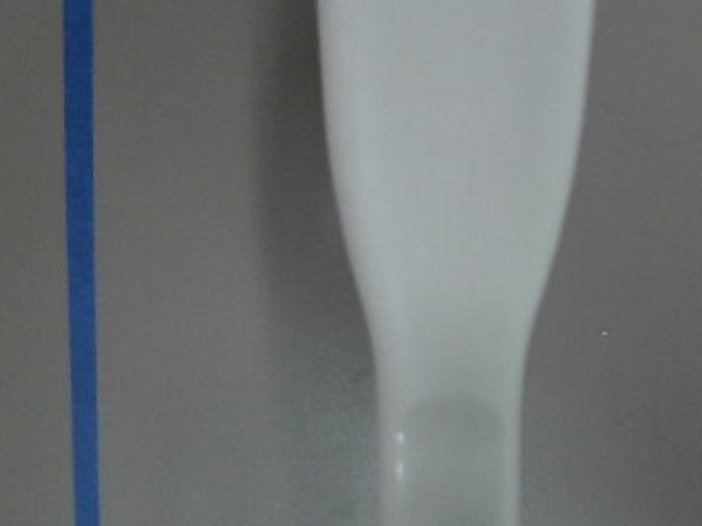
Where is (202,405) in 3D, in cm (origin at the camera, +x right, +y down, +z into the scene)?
(-5.8, 5.5, 31.3)

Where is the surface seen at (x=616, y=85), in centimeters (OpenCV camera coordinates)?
(9.3, -6.2, 26.7)

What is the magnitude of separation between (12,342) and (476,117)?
231 mm

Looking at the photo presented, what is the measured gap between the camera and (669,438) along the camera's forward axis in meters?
0.32

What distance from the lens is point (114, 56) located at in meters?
0.27

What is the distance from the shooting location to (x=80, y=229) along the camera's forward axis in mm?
288

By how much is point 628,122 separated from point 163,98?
0.538 ft

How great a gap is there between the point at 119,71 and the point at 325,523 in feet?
0.65

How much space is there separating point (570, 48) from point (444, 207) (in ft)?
0.13

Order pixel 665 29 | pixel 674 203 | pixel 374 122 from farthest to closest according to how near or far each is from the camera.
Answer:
pixel 674 203 > pixel 665 29 > pixel 374 122

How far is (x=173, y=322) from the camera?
30.1cm

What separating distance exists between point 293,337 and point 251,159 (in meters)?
0.07

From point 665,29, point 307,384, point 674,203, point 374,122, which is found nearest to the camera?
point 374,122

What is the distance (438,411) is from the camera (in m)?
0.14

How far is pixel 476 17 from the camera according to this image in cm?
13.5

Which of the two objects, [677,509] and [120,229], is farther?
[677,509]

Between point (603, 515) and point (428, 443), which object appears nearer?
point (428, 443)

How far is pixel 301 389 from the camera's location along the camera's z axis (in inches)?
12.22

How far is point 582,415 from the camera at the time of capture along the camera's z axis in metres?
0.31

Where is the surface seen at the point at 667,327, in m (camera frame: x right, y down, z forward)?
(0.121, 0.025, 0.299)

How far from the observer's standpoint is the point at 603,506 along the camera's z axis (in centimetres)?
32.7

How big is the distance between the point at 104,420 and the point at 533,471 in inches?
6.80

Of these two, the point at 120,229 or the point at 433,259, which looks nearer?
the point at 433,259
